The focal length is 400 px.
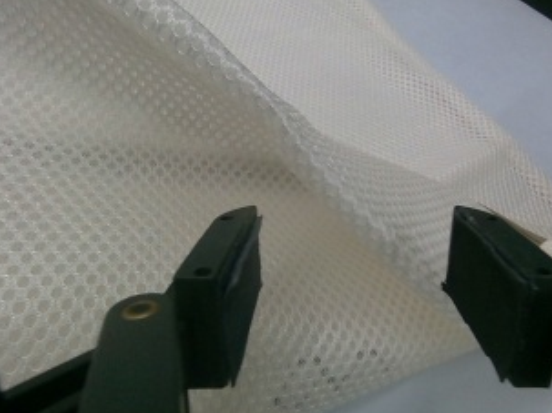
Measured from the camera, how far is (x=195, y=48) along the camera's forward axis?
0.339ft

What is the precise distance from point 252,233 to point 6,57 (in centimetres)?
8.6

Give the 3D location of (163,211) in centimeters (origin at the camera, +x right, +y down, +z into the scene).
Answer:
(-3.7, 0.2, 13.7)

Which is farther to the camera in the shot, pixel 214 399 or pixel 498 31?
pixel 498 31

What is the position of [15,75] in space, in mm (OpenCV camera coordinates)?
(-72, -37, 119)

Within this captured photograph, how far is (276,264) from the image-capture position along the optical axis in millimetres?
144

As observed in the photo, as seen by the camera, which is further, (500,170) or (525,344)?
(500,170)

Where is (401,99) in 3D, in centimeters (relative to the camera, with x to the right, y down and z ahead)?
(8.2, -7.0, 25.2)

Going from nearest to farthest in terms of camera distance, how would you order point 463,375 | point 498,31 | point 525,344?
point 525,344
point 463,375
point 498,31

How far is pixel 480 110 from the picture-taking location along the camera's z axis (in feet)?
0.832

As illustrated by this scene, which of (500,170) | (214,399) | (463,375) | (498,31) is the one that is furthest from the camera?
(498,31)

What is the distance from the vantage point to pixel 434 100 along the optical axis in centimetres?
25.3

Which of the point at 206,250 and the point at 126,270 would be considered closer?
the point at 206,250

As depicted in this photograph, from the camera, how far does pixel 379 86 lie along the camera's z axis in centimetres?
25.6

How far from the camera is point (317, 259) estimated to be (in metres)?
0.150

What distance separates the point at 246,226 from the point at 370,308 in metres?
0.070

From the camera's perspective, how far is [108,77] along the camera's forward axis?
5.00 inches

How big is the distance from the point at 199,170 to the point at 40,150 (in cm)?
5.1

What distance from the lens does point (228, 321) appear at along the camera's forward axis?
0.075m

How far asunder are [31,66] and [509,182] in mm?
233

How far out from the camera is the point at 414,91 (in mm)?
256

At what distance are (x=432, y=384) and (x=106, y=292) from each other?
12.3cm

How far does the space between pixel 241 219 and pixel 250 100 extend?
3.4cm
